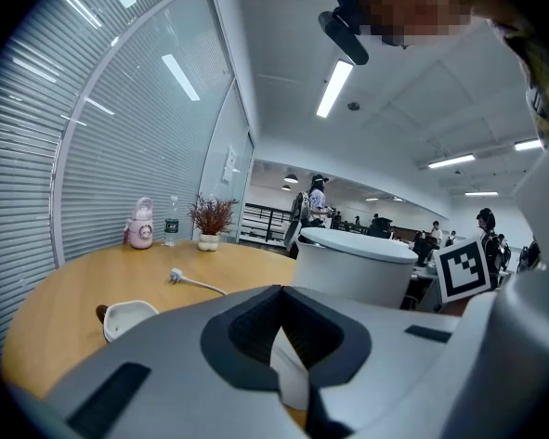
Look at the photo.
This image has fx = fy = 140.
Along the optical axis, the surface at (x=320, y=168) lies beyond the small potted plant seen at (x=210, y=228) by 273.9 centimetres.
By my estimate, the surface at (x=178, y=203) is 96.4 centimetres from the camera.
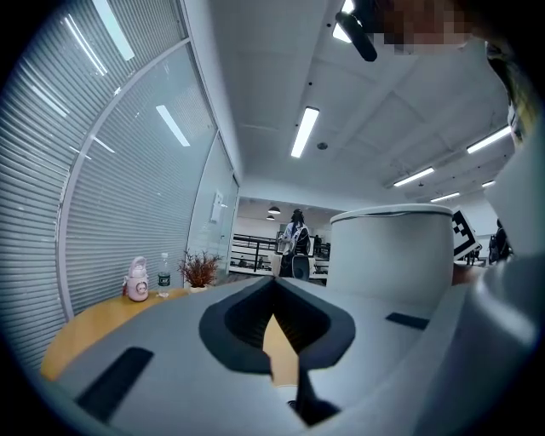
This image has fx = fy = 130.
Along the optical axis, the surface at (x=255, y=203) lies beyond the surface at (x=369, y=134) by 293.5 centimetres.
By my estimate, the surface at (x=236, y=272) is 329.4 centimetres from the camera.
